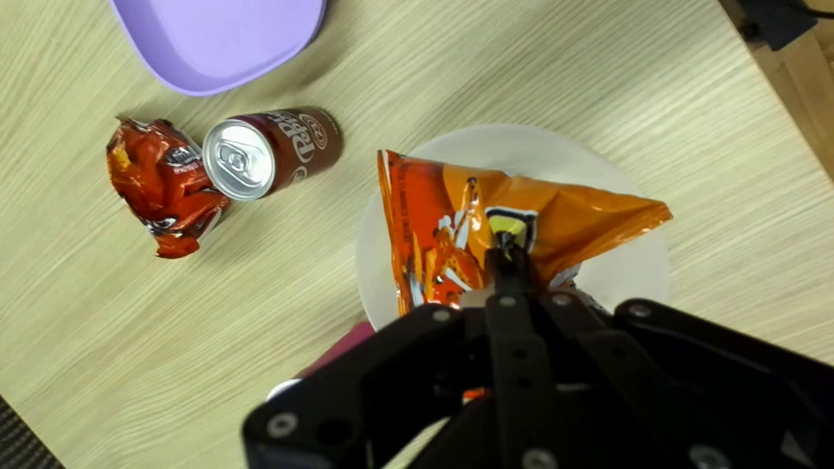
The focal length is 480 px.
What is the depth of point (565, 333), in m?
0.109
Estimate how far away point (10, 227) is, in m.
0.544
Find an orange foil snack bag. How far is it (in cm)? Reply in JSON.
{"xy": [160, 181], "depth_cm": 40.3}
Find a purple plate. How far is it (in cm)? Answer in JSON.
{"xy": [210, 43], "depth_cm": 40.3}
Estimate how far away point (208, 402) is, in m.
0.544
